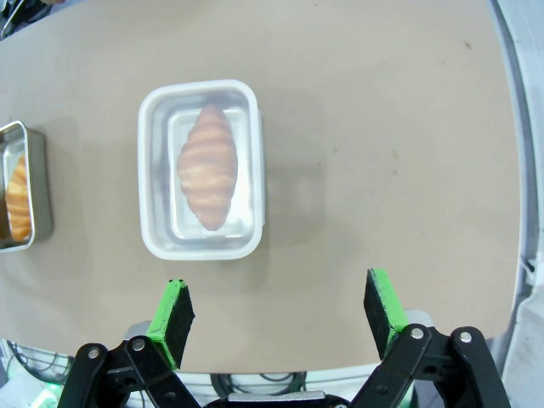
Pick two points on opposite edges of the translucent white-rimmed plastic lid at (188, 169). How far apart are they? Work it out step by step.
True span ≈ 15.1 cm
Edge pixels: (139, 171), (263, 168)
Apparent span = √((263 - 139)² + (171 - 168)²) = 124 px
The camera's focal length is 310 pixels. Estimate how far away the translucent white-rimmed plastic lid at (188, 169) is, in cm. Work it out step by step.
Depth = focal length · true span / apparent span = 310 · 15.1 / 124 = 37.8 cm
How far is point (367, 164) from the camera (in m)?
0.37
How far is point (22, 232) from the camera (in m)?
0.35
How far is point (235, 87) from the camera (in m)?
0.35
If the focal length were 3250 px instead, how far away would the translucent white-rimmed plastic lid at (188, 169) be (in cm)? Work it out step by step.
Depth = focal length · true span / apparent span = 3250 · 15.1 / 124 = 395.8 cm
